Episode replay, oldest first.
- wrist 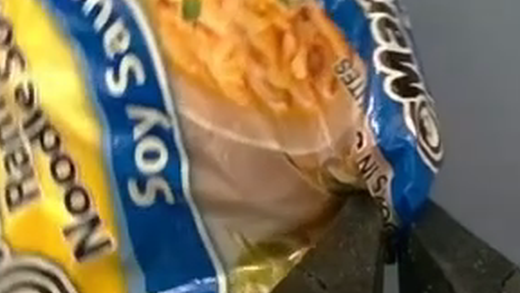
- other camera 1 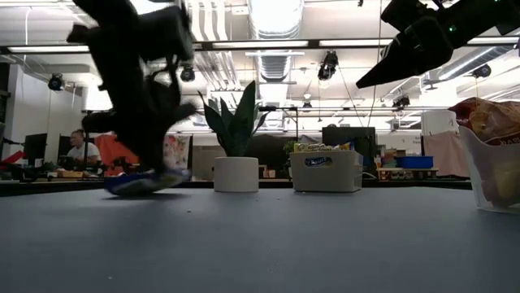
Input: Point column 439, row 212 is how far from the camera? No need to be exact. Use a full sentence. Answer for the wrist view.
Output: From where the picture was taken, point column 439, row 212 is about 93 mm away.
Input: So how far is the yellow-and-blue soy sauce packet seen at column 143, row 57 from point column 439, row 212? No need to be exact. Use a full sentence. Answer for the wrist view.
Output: A string stretched from the yellow-and-blue soy sauce packet seen at column 143, row 57 to point column 439, row 212 would measure 59 mm.
